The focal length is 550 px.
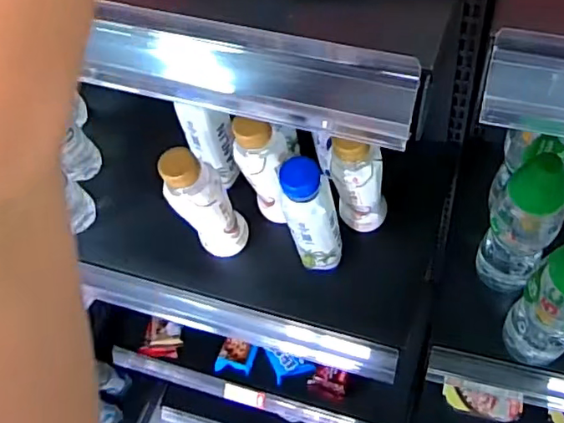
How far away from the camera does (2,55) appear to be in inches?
6.57

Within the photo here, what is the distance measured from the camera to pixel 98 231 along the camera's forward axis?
0.792 metres

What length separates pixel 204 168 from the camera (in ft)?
1.976

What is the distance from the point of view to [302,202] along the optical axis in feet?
1.811

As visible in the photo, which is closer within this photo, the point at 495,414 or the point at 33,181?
the point at 33,181

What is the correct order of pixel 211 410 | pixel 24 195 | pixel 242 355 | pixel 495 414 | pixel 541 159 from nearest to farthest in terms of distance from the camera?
pixel 24 195 → pixel 541 159 → pixel 495 414 → pixel 242 355 → pixel 211 410

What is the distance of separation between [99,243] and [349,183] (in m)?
0.381

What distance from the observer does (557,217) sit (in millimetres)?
488

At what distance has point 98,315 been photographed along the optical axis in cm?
130.3

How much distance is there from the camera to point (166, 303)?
776 millimetres

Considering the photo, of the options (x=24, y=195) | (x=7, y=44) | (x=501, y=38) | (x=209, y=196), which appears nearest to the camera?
(x=7, y=44)

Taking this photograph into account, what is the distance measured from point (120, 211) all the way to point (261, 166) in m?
0.274

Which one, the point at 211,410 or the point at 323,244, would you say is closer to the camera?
the point at 323,244

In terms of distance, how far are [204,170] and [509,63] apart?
0.381 metres

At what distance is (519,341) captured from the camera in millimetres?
560

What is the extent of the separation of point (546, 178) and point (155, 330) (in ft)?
3.150

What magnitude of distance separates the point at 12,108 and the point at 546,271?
1.378ft

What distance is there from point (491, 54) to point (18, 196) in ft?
0.744

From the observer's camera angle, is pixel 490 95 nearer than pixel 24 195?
No

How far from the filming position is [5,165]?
0.187 metres

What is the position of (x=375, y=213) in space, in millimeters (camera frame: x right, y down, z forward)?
(117, 3, 668)

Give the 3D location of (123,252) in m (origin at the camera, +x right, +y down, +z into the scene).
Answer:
(-0.213, 0.058, 0.791)

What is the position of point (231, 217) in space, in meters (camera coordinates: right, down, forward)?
(-0.058, 0.008, 0.673)
